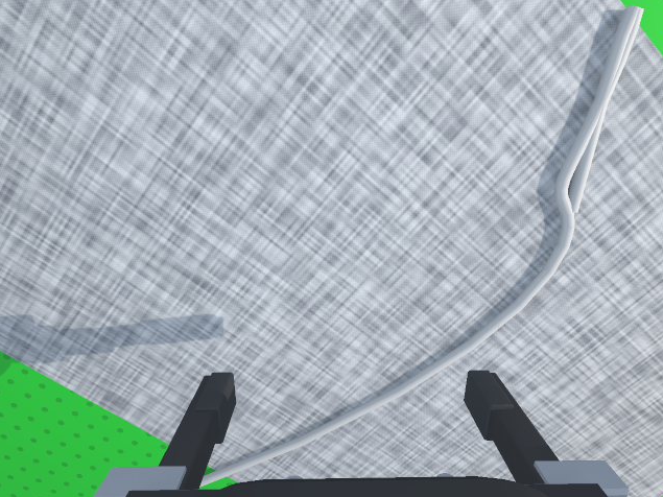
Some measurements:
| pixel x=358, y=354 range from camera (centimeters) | 21.4 |
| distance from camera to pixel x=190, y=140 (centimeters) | 17.1 |
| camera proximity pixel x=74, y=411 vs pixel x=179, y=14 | pixel x=179, y=14 |
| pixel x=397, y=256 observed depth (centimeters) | 19.3 |
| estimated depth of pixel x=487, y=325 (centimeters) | 20.5 |
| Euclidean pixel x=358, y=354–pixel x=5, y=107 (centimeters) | 22.5 |
